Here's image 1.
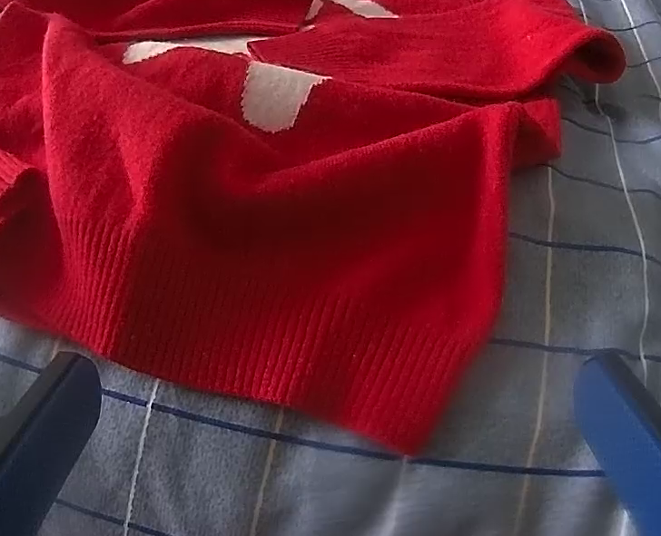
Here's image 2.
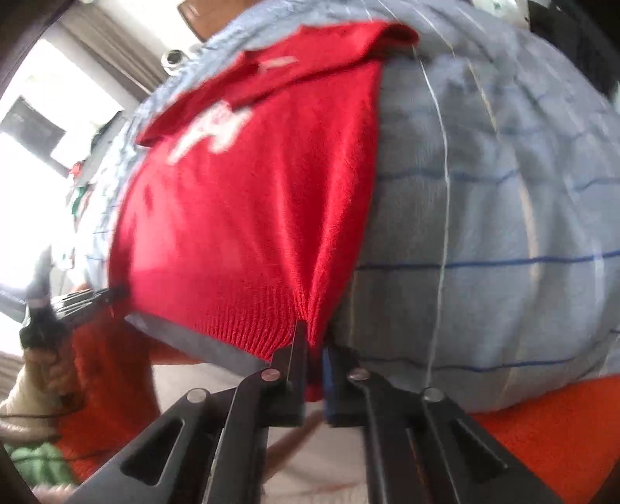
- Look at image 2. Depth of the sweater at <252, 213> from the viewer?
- 15.1 centimeters
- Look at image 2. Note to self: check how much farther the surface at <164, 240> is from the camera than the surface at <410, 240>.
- 6.5 centimeters
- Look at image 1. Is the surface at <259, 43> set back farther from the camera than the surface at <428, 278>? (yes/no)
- yes
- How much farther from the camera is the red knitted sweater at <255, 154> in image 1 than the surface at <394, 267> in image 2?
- 10.0 centimeters
